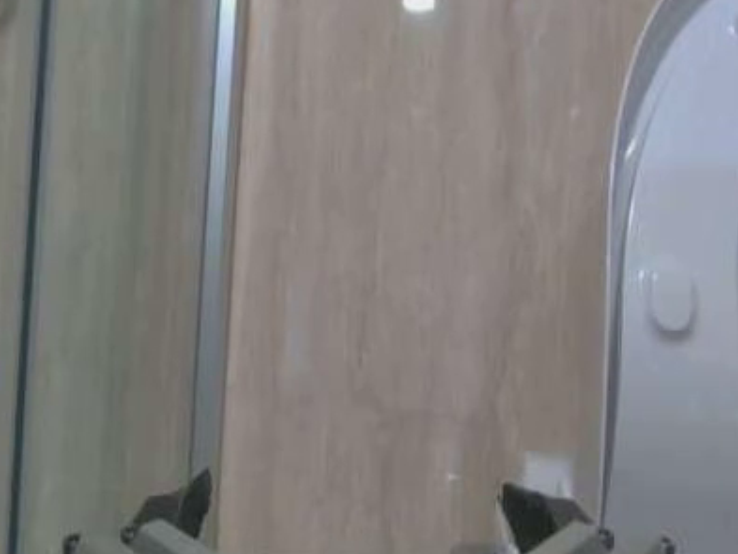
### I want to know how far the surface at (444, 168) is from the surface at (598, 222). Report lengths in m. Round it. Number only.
0.19

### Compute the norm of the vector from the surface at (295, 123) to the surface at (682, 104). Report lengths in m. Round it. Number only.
0.46

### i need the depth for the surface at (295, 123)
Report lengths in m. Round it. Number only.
0.82

